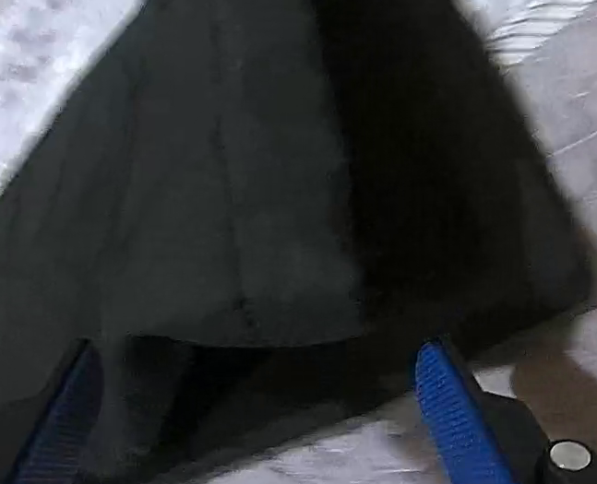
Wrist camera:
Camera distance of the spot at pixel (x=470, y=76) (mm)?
178 mm
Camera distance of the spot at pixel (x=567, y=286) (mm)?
144 mm
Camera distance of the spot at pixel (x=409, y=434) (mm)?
169 mm
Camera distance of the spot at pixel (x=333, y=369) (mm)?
180 mm
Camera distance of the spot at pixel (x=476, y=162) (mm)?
166 mm
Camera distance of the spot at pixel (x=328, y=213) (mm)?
133 mm
